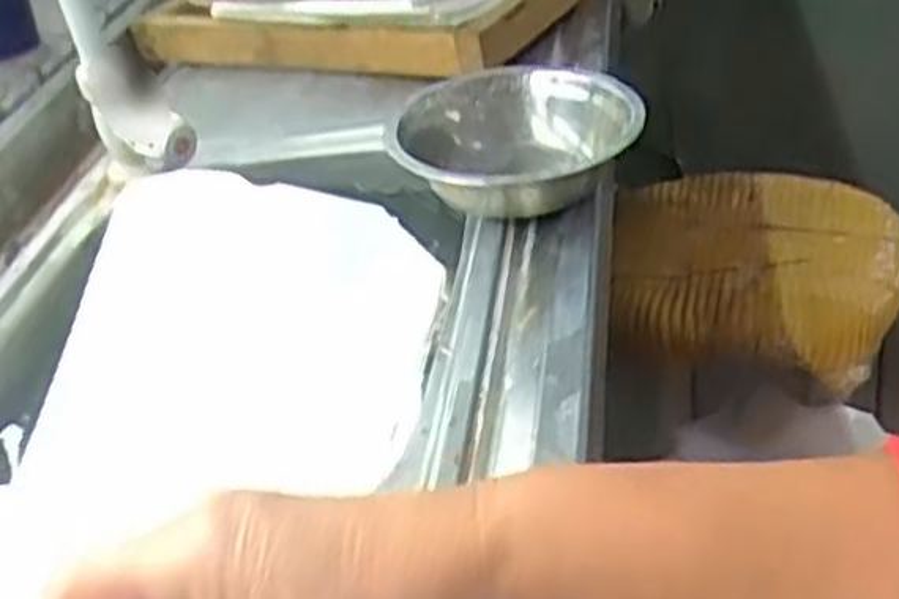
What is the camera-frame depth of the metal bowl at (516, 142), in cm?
73.0
